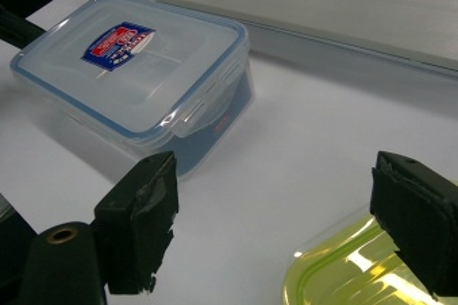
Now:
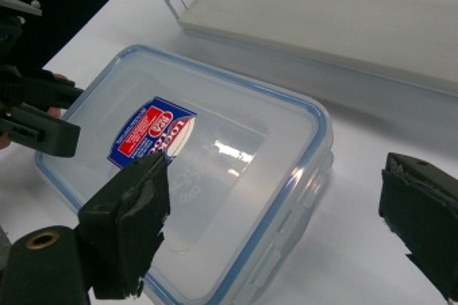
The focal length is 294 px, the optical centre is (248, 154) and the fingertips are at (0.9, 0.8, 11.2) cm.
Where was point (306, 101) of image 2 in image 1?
[233, 23]
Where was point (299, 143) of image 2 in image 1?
[225, 44]
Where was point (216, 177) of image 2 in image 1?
[166, 64]
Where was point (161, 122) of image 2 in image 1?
[127, 35]
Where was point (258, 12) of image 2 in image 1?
out of view
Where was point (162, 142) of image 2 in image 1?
[127, 46]
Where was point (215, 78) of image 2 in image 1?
[171, 11]
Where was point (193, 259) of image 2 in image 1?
[144, 110]
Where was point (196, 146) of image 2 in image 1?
[153, 47]
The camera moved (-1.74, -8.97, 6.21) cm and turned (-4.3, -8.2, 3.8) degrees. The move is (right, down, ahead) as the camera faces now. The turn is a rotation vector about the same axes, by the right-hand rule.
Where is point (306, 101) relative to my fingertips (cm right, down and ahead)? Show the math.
Match in image 1: (233, 23)
Lens distortion: small
Without the rotation = (233, 23) rotated by (4.3, 8.2, -3.8) degrees = (266, -5)
Shift in y = -5 − 101 = -106 px
Pixels from centre = -5 − 154 = -159 px
Depth = (focal length × move down − pixels from centre × move ahead) ÷ shift = (294 × (-8.97) − (-159) × 6.21) ÷ (-106) = (-2637.18 − (-987.39)) ÷ (-106) = -1649.79 ÷ (-106) = 15.6 cm
Right of the camera = (x − centre x) × depth ÷ focal length = (306 − 248) × 15.6 ÷ 294 = 3.1 cm
Down from the camera = (y − centre y) × depth ÷ focal length = (101 − 154) × 15.6 ÷ 294 = -2.8 cm
From the fingertips = (right, down, depth) − fingertips = (3.1, -2.8, 15.6) − (0.9, 0.8, 11.2) = (2.2, -3.6, 4.4) cm
Between the fingers? no
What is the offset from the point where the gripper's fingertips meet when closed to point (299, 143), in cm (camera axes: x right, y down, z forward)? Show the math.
Match in image 1: (225, 44)
Lens distortion: small
Without the rotation = (225, 44) rotated by (4.3, 8.2, -3.8) degrees = (259, 19)
Shift in y = 19 − 143 = -124 px
Pixels from centre = 19 − 154 = -135 px
Depth = (focal length × move down − pixels from centre × move ahead) ÷ shift = (294 × (-8.97) − (-135) × 6.21) ÷ (-124) = (-2637.18 − (-838.35)) ÷ (-124) = -1798.83 ÷ (-124) = 14.5 cm
Right of the camera = (x − centre x) × depth ÷ focal length = (299 − 248) × 14.5 ÷ 294 = 2.5 cm
Down from the camera = (y − centre y) × depth ÷ focal length = (143 − 154) × 14.5 ÷ 294 = -0.5 cm
From the fingertips = (right, down, depth) − fingertips = (2.5, -0.5, 14.5) − (0.9, 0.8, 11.2) = (1.6, -1.3, 3.3) cm
Between the fingers? no
